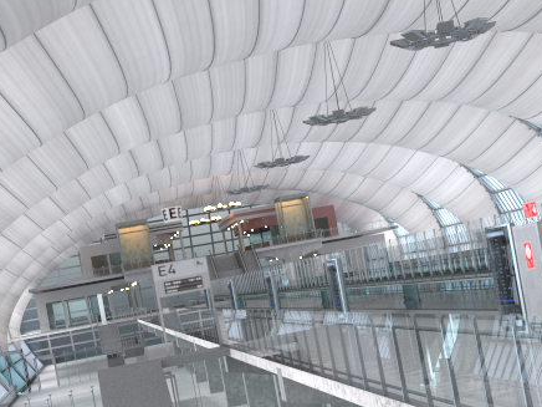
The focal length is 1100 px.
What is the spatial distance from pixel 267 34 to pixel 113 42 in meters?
7.27

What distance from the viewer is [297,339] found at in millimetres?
18991

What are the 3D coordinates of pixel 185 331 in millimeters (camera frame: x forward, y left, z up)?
(44540, 3412, -5172)

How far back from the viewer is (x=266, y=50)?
50254mm

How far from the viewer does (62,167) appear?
6303 centimetres

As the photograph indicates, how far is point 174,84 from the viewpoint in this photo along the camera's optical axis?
200 feet

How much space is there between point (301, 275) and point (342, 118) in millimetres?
11288

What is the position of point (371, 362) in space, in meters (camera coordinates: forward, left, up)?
(13.91, -1.28, -2.03)

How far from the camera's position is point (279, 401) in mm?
41638

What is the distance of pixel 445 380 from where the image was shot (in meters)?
10.9

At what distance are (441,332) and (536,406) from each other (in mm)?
2231

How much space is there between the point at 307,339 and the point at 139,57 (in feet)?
93.9

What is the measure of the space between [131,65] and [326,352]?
3016 cm

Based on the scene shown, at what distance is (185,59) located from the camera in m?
46.9

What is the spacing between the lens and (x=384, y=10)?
4785 centimetres

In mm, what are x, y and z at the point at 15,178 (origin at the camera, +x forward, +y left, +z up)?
(61106, 13790, 1296)

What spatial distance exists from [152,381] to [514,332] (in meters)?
20.6

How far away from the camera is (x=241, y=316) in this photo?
26.1 metres
